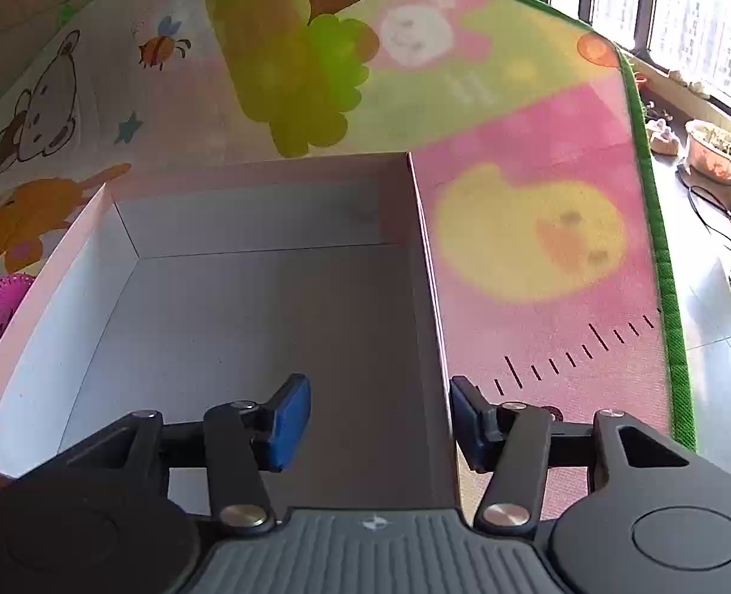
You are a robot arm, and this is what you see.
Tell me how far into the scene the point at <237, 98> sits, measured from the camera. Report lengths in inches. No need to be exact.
16
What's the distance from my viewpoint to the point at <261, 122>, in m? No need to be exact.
0.39
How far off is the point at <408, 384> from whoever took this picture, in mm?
205
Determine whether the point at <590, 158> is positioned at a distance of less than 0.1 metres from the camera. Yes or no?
no
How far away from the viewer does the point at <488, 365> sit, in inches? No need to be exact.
8
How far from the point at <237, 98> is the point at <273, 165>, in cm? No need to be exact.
21
